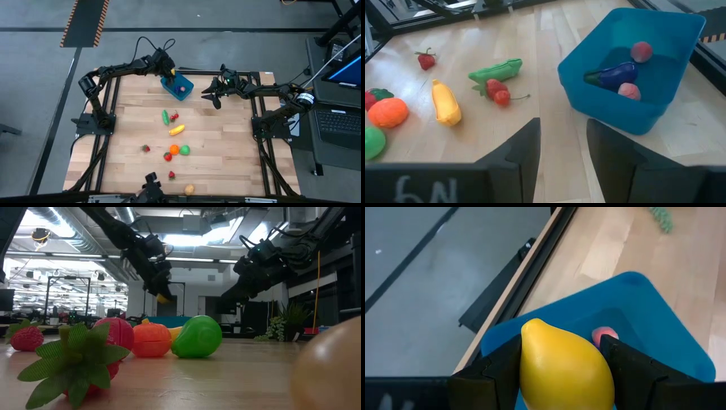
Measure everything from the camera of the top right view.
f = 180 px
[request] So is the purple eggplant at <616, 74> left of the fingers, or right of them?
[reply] I'd say right.
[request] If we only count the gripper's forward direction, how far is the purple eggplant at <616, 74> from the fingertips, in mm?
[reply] Roughly 159 mm.
